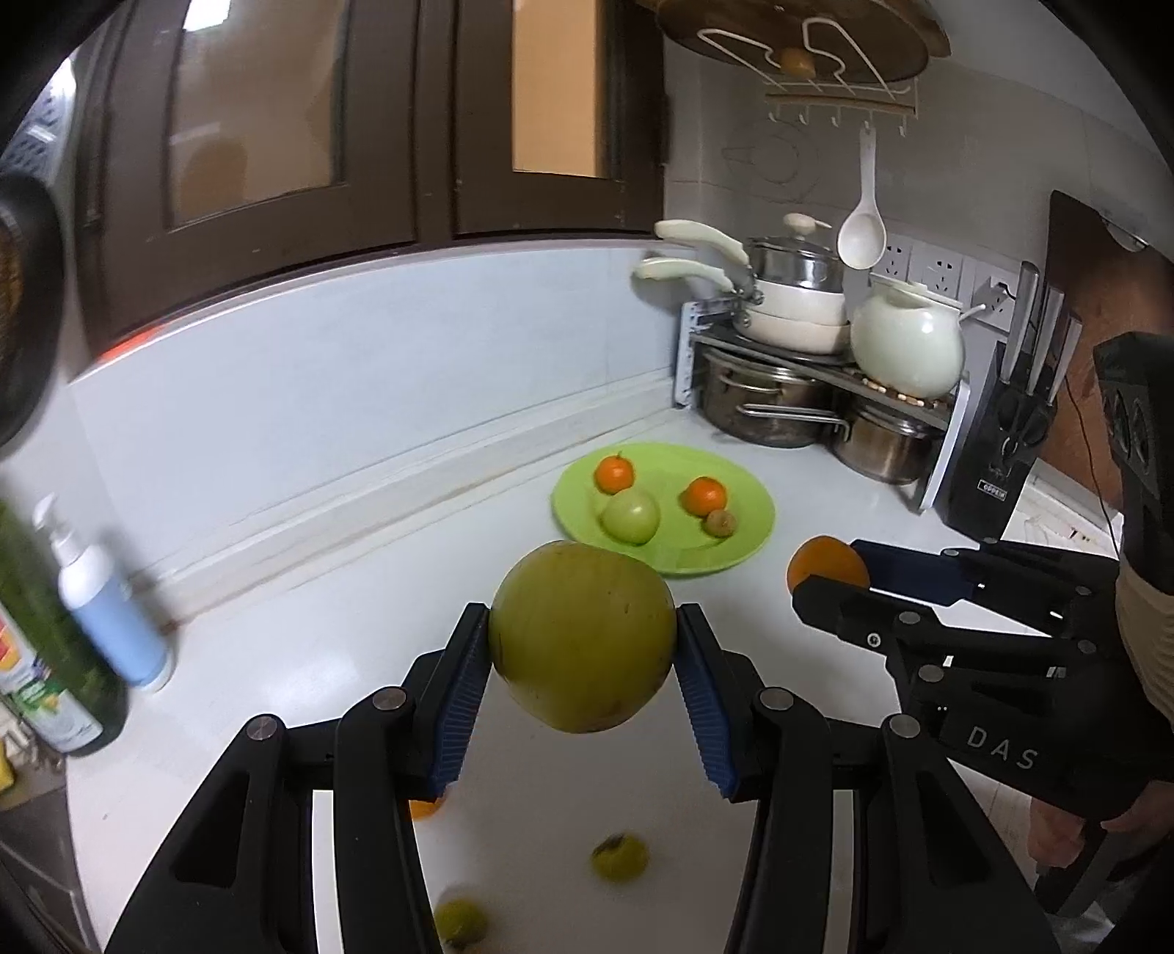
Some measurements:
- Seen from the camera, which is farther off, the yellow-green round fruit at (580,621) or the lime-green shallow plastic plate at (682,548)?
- The lime-green shallow plastic plate is the more distant one.
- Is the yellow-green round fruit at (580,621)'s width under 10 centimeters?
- yes
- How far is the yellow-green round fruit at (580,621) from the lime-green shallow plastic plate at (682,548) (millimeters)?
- It's about 321 millimeters.
